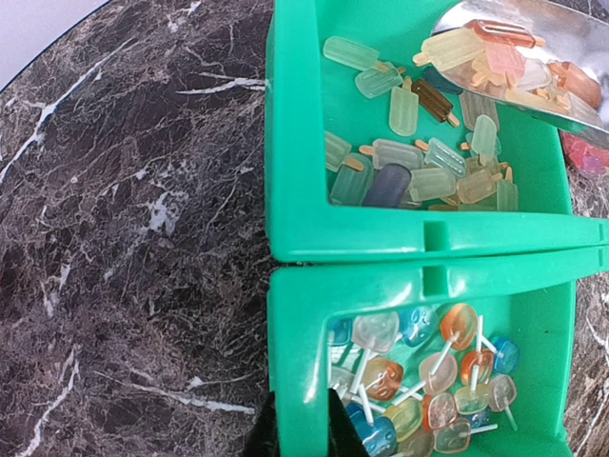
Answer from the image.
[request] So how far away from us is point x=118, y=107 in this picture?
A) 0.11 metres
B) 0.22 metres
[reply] B
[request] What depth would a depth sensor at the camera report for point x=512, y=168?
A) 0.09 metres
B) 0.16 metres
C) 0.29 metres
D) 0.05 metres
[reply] B
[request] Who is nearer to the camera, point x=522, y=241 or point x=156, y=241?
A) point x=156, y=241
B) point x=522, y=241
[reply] B
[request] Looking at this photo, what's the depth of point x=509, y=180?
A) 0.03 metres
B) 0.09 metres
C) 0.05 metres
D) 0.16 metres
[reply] D
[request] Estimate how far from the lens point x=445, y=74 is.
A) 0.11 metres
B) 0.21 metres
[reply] A
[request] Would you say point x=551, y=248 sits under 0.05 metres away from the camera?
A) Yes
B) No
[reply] B
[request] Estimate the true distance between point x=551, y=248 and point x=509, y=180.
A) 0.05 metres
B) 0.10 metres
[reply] B
